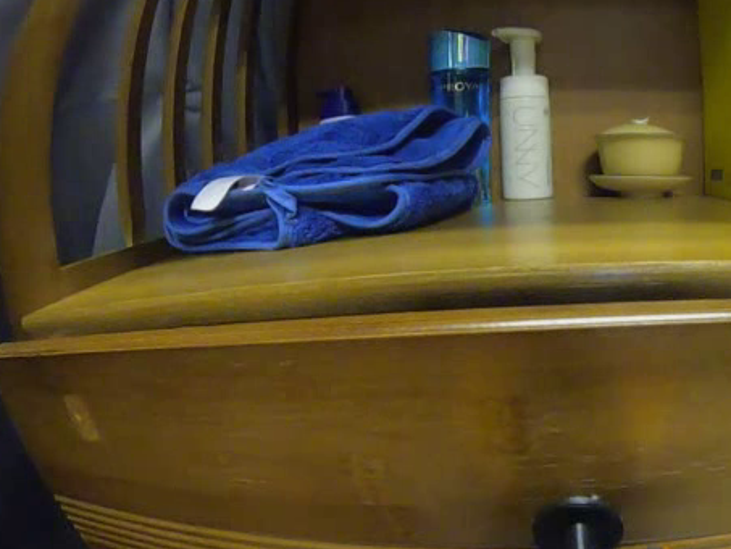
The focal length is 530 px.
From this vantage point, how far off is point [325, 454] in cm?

Approximately 14.7 cm

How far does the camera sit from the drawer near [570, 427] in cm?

Approximately 12.1 cm

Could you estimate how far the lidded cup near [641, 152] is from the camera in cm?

Approximately 42.5 cm

